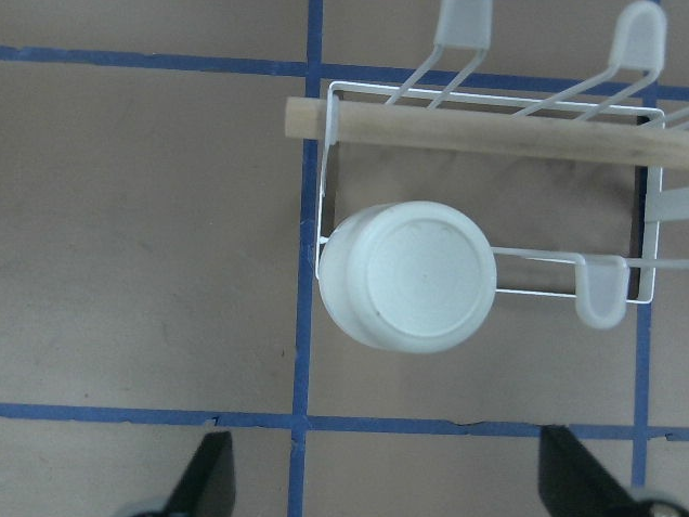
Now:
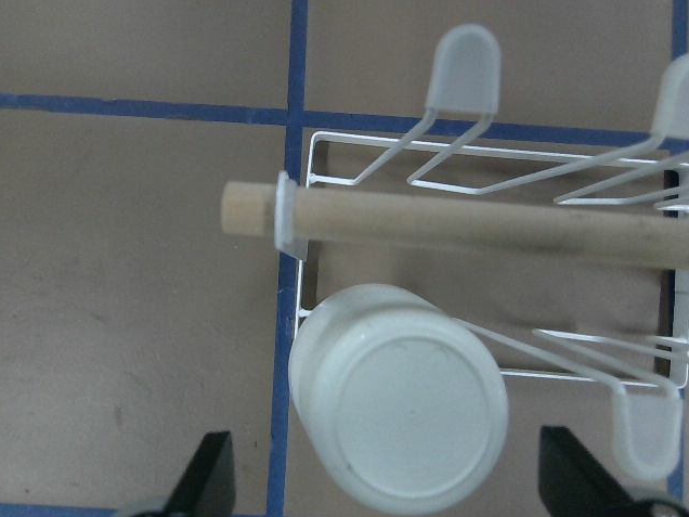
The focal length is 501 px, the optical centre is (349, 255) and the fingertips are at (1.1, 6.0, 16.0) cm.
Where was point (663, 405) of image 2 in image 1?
[615, 273]
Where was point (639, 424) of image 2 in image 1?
[596, 288]
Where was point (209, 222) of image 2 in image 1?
[240, 162]
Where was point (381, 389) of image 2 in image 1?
[401, 258]
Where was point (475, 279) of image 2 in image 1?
[471, 209]
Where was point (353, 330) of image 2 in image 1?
[380, 215]
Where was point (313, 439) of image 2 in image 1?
[350, 295]
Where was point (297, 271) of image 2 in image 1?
[317, 205]
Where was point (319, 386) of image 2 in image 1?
[355, 253]
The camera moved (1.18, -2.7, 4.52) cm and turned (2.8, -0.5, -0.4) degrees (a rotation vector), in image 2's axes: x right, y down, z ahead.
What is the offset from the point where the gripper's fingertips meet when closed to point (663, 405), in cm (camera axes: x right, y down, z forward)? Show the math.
Same point in image 1: (615, 273)
Lens distortion: small
Without the rotation = (615, 273) rotated by (-2.8, 0.5, 0.4) degrees = (621, 300)
Parallax in y = 300 − 405 = -105 px
Pixels from centre = 300 − 255 = 45 px
Depth = (focal length × move down − pixels from centre × move ahead) ÷ parallax = (501 × (-2.7) − 45 × 4.52) ÷ (-105) = (-1352.7 − 203.4) ÷ (-105) = -1556.1 ÷ (-105) = 14.8 cm
Right of the camera = (x − centre x) × depth ÷ focal length = (663 − 349) × 14.8 ÷ 501 = 9.3 cm
Down from the camera = (y − centre y) × depth ÷ focal length = (405 − 255) × 14.8 ÷ 501 = 4.4 cm
Offset = (right, down, depth) − fingertips = (9.3, 4.4, 14.8) − (1.1, 6.0, 16.0) = (8.2, -1.6, -1.2) cm
Would the fingertips close on that exact spot? no
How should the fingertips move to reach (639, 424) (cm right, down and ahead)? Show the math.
Same point in image 1: (596, 288)
Lens distortion: small
Without the rotation = (596, 288) rotated by (-2.8, 0.5, 0.4) degrees = (602, 315)
Parallax in y = 315 − 424 = -109 px
Pixels from centre = 315 − 255 = 60 px
Depth = (focal length × move down − pixels from centre × move ahead) ÷ parallax = (501 × (-2.7) − 60 × 4.52) ÷ (-109) = (-1352.7 − 271.2) ÷ (-109) = -1623.9 ÷ (-109) = 14.9 cm
Right of the camera = (x − centre x) × depth ÷ focal length = (639 − 349) × 14.9 ÷ 501 = 8.6 cm
Down from the camera = (y − centre y) × depth ÷ focal length = (424 − 255) × 14.9 ÷ 501 = 5.0 cm
Offset = (right, down, depth) − fingertips = (8.6, 5.0, 14.9) − (1.1, 6.0, 16.0) = (7.5, -1.0, -1.1) cm
Would the fingertips close on that exact spot? no
